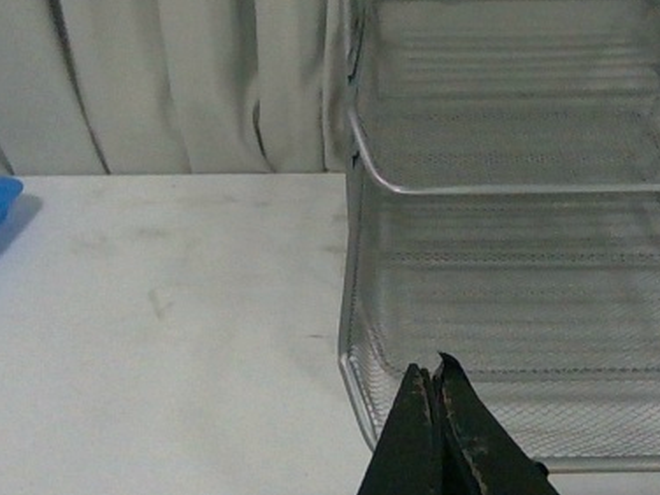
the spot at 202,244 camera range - 64.2cm
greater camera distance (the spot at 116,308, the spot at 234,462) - the spot at 116,308
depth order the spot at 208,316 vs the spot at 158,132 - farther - the spot at 158,132
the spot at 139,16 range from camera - 64.7cm
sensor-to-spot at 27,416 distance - 47.9cm
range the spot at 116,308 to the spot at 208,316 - 7.8cm
